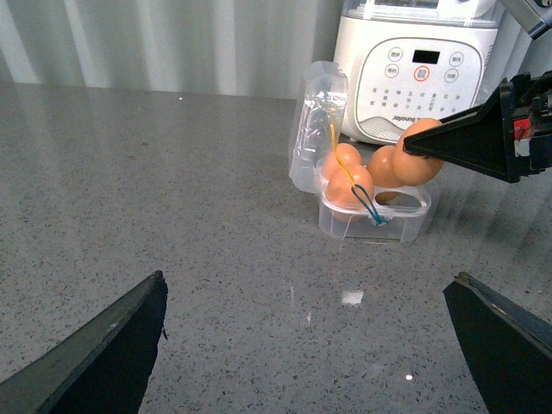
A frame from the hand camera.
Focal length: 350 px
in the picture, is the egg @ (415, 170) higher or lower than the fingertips higher
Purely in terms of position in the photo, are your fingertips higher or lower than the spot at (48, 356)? higher
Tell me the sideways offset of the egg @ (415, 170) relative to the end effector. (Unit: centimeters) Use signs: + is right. 11.1
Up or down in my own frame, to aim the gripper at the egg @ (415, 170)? down
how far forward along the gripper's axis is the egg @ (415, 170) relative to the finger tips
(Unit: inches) 7.7
